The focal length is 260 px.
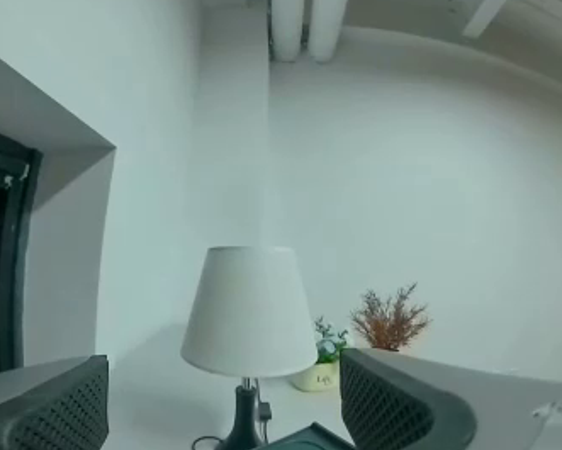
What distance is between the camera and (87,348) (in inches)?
18.62

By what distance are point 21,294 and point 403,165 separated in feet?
5.617

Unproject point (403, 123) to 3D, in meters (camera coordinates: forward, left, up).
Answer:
(1.392, -0.708, 0.561)

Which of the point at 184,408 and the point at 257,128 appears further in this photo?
the point at 257,128

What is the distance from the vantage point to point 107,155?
1.763 feet

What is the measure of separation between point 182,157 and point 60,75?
2.394ft

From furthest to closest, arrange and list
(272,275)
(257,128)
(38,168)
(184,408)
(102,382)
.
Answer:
(257,128)
(38,168)
(184,408)
(272,275)
(102,382)

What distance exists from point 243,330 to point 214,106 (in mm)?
1165

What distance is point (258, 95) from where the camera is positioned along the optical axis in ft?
3.957

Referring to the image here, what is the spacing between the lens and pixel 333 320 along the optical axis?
124.0cm

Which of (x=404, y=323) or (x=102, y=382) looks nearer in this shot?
(x=102, y=382)

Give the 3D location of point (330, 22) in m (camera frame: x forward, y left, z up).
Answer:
(1.154, -0.308, 1.036)

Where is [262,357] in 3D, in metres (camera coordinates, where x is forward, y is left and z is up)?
(0.296, 0.017, -0.162)

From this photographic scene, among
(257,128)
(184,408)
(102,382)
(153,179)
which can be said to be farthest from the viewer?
(257,128)

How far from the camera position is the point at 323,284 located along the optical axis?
1.260 meters

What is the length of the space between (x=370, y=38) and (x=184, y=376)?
6.455ft

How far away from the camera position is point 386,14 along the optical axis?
1.350m

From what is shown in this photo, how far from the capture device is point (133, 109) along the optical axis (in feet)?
1.976

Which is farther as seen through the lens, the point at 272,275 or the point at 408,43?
the point at 408,43

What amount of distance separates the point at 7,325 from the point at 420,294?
1674mm

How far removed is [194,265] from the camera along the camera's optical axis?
109.2 cm

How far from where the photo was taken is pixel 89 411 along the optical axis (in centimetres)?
5.7

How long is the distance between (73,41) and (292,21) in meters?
1.180
